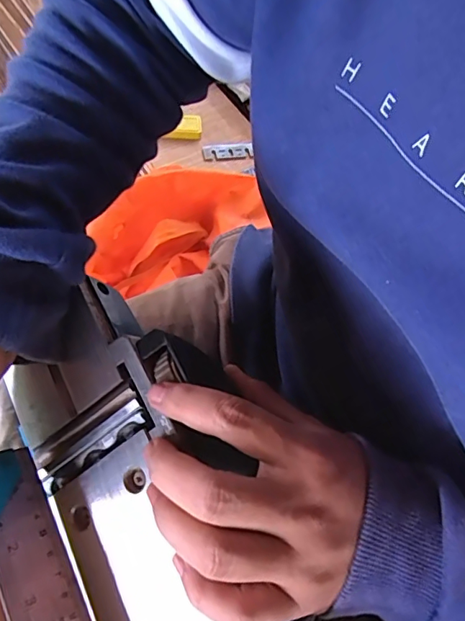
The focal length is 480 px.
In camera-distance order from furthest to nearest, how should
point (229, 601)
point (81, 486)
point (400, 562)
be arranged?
1. point (81, 486)
2. point (400, 562)
3. point (229, 601)

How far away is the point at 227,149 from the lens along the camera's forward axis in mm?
722

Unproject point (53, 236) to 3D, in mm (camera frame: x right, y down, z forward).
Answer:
(-90, -37, 240)

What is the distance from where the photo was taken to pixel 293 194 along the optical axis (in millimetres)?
296

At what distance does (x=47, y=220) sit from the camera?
248 mm

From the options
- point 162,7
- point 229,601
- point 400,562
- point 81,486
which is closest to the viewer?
point 229,601

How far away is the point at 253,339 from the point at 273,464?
174 mm

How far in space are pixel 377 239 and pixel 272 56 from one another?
118 mm

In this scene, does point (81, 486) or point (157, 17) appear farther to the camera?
point (157, 17)

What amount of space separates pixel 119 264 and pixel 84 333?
369 millimetres

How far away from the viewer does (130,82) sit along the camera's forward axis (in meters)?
0.287

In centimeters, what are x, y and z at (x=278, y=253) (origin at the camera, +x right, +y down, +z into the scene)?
(3.4, -4.2, 35.3)

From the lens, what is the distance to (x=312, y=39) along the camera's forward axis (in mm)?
248

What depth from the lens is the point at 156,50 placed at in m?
0.293

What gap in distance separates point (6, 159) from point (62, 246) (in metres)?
0.055

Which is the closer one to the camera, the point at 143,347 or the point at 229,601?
the point at 229,601

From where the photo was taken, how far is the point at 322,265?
1.036 ft

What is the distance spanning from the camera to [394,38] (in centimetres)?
22.1

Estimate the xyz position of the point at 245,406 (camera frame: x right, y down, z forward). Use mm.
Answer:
(6, 44, 219)

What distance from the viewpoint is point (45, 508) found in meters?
0.251

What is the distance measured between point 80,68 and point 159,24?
0.189 feet

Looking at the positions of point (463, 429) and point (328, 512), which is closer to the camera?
point (328, 512)

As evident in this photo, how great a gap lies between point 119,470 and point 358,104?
8.91 inches
